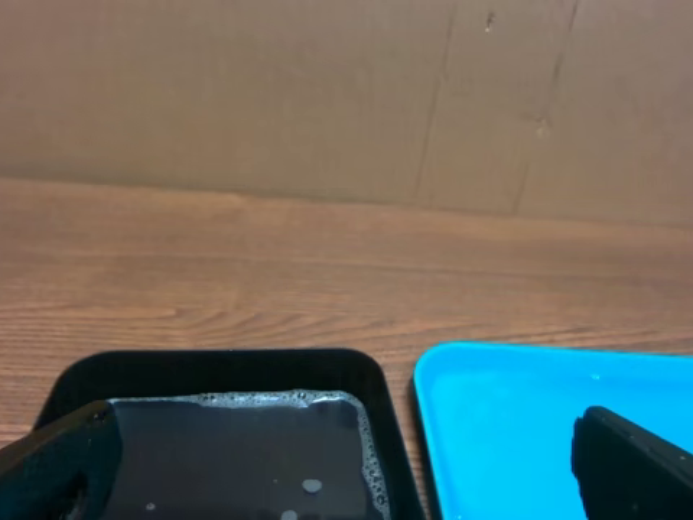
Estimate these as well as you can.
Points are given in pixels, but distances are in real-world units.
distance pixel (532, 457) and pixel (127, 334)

around 30.1cm

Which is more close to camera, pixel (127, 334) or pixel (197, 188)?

pixel (127, 334)

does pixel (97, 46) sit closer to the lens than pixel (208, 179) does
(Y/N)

Y

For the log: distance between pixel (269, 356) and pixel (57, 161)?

around 45.3cm

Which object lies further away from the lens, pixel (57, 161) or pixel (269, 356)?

pixel (57, 161)

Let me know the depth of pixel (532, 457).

around 29.8cm

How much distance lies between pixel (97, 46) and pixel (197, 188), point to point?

around 18.8cm

